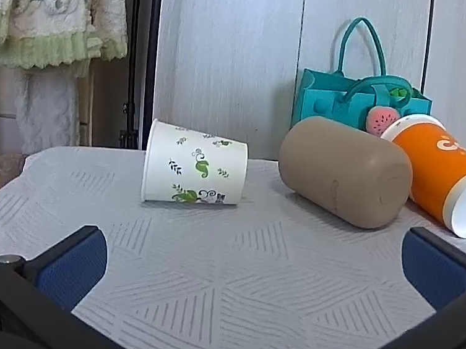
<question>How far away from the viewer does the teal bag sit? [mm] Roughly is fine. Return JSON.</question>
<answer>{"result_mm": 927}</answer>
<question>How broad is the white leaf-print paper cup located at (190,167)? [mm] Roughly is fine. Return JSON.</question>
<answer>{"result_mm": 79}</answer>
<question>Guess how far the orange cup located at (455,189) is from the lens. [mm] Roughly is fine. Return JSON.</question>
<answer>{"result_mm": 354}</answer>
